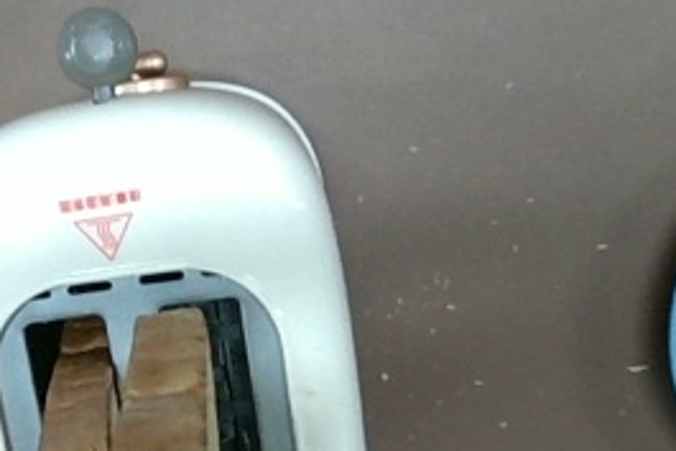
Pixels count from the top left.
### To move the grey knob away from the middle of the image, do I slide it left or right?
left

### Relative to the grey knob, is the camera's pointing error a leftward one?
no

